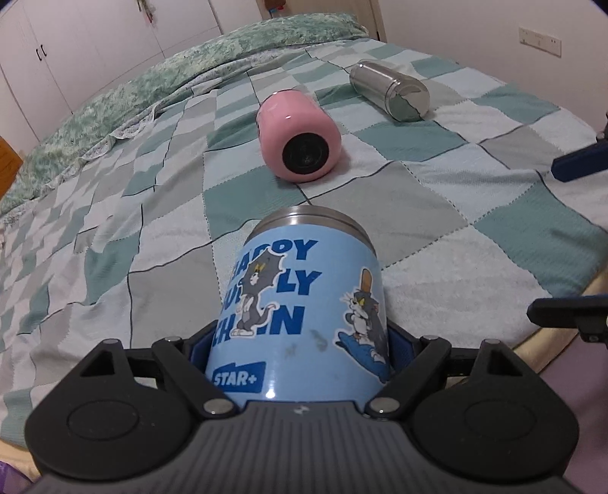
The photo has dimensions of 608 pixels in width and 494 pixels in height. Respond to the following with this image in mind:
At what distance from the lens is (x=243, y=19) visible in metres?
1.44

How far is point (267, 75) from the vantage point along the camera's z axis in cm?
67.3

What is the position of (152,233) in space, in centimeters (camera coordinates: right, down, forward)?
(-18.0, -2.4, 31.1)

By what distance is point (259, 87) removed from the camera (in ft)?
1.98

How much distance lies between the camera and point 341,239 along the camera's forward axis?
0.13m

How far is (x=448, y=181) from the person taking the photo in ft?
0.74

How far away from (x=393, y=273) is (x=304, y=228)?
88 millimetres

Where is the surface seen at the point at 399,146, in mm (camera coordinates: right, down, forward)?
(108, -118, 284)

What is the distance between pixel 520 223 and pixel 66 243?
2.145 feet

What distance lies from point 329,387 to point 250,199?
241 millimetres

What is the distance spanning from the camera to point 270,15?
4.801ft

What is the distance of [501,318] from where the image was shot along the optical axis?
0.449 feet

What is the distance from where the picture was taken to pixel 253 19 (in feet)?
4.80

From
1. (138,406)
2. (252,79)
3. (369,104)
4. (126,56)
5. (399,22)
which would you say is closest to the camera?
(138,406)

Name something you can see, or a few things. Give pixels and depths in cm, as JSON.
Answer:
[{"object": "pink cup", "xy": [300, 137], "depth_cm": 25.0}, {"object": "light blue cartoon cup", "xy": [304, 304], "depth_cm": 10.2}, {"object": "steel bottle", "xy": [390, 91], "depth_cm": 30.0}]

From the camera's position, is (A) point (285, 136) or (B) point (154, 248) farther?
(B) point (154, 248)

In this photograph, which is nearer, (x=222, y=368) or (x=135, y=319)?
(x=222, y=368)

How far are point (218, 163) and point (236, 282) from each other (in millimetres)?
303
